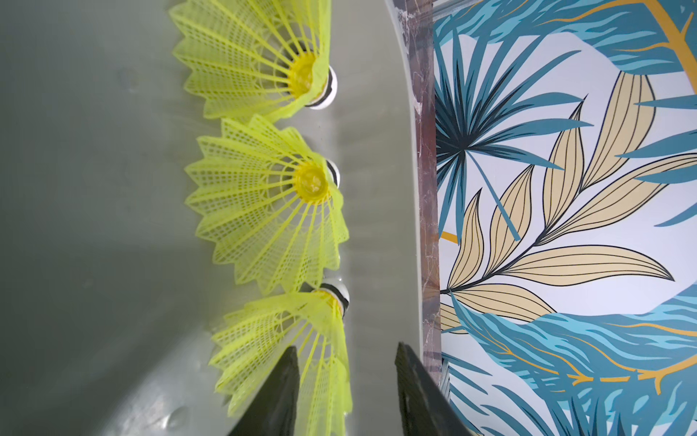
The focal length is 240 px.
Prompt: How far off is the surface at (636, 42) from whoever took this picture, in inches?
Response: 14.4

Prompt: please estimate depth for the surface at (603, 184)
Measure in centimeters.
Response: 40.2

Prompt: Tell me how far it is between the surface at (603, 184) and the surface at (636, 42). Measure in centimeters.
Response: 19.8

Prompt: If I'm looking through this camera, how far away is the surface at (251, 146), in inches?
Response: 4.0

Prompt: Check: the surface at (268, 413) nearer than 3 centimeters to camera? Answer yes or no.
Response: no

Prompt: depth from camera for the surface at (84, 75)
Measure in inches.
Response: 2.9

